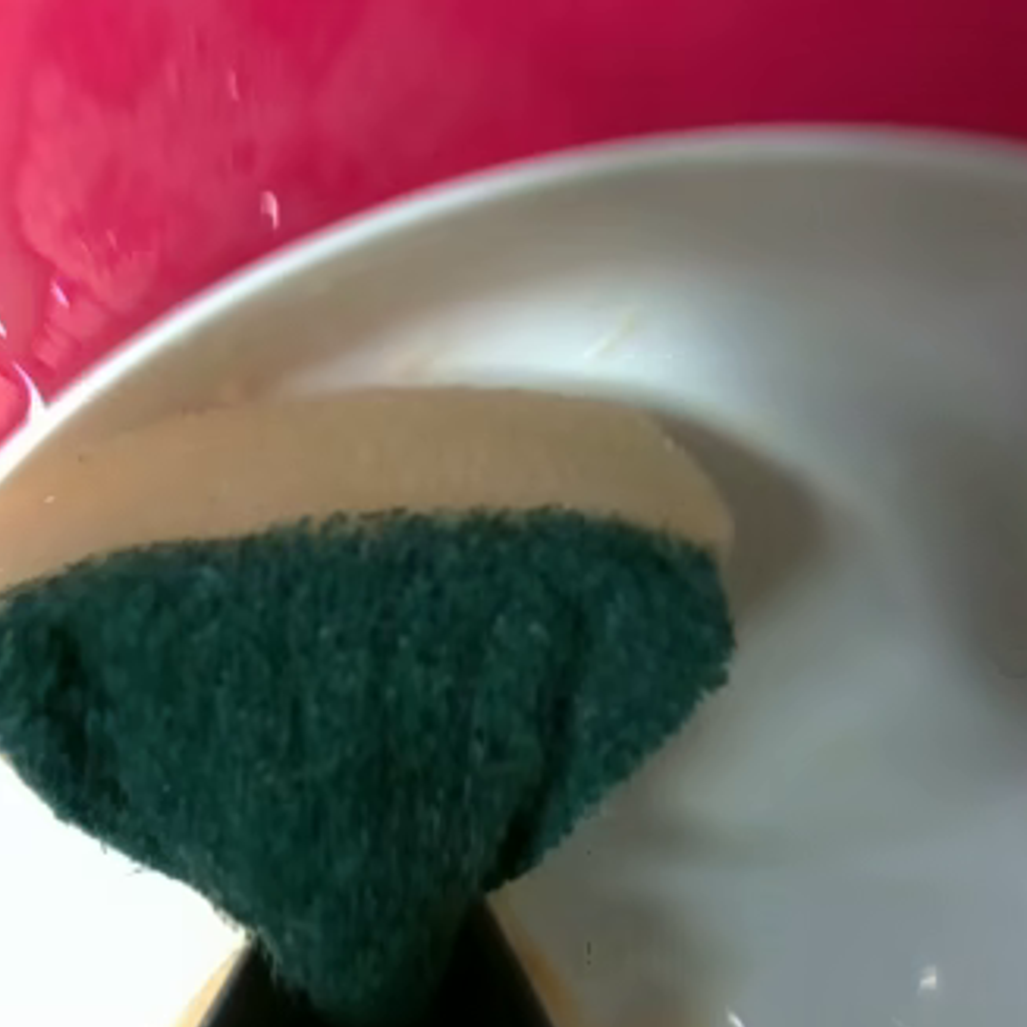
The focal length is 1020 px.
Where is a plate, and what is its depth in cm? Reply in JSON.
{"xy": [972, 893], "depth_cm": 10.6}
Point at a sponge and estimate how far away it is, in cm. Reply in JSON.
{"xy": [325, 689], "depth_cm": 7.3}
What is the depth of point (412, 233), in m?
0.084
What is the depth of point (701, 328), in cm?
8.8
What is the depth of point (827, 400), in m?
0.090
